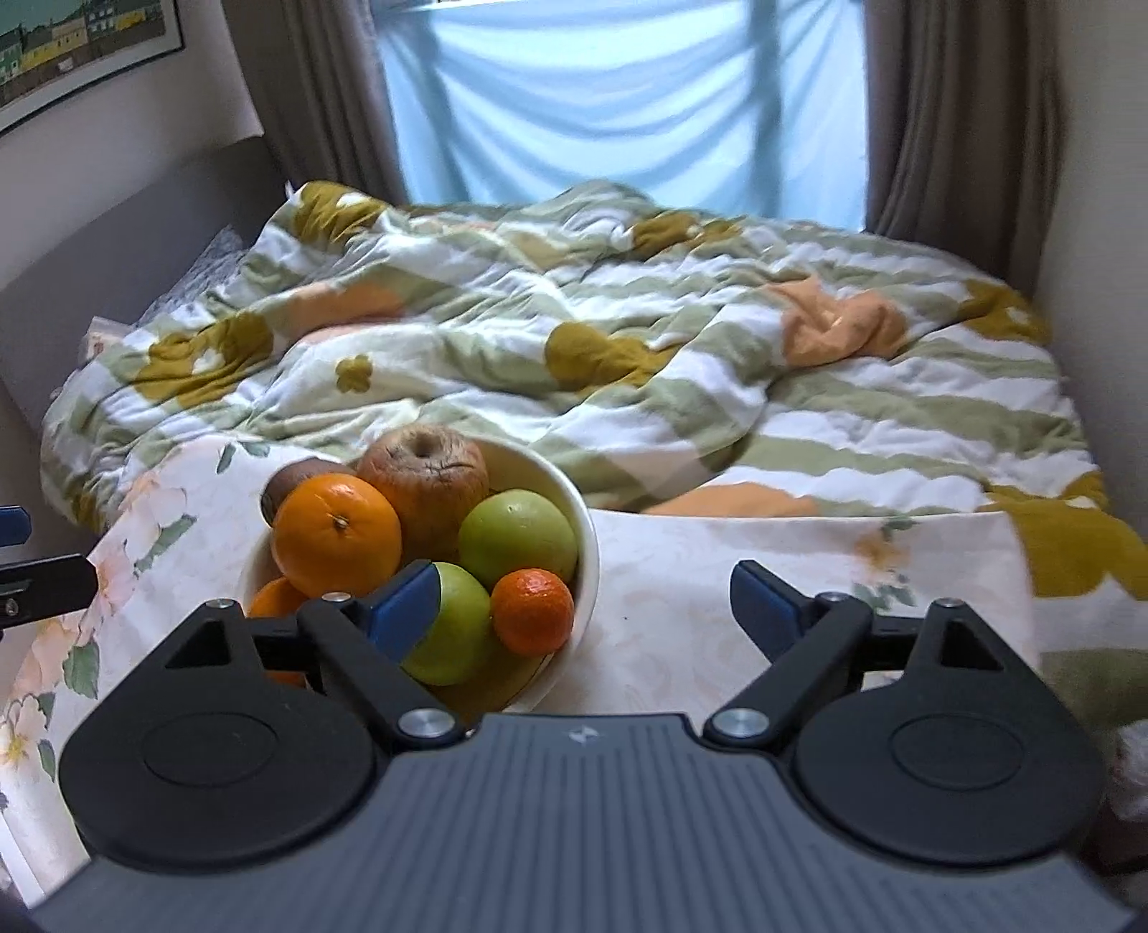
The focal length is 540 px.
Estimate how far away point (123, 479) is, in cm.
68.6
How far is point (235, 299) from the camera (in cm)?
95.6
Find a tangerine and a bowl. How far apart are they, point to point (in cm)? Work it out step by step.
Tangerine: at (533, 611), depth ≈ 19.8 cm
Bowl: at (585, 545), depth ≈ 24.3 cm
Offset in the image plane ≈ 2.7 cm
Depth offset = 24.3 - 19.8 = 4.5 cm
Straight-line distance = √(offset in the image plane² + depth offset²) = √(2.7² + 4.5²) = 5.2 cm
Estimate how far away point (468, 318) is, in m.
0.819
